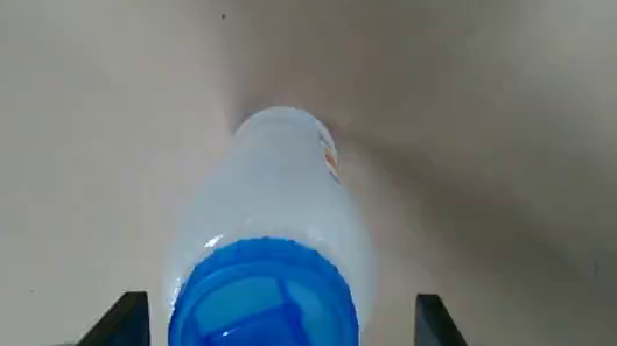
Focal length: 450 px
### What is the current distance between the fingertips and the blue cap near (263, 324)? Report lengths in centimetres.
2.2

